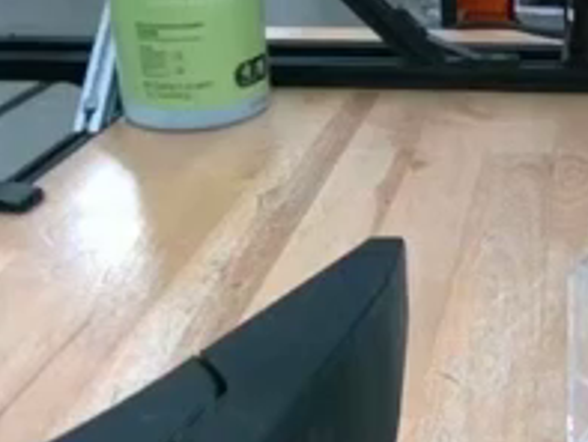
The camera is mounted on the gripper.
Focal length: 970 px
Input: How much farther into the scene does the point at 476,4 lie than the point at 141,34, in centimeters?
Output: 201.9 centimetres
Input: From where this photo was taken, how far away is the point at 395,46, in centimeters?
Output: 74.9 centimetres
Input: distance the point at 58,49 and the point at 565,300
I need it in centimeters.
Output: 55.6 centimetres
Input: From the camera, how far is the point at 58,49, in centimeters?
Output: 86.3 centimetres
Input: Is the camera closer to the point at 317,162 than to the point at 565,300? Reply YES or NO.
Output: NO
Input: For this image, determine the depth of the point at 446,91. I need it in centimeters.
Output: 74.6 centimetres
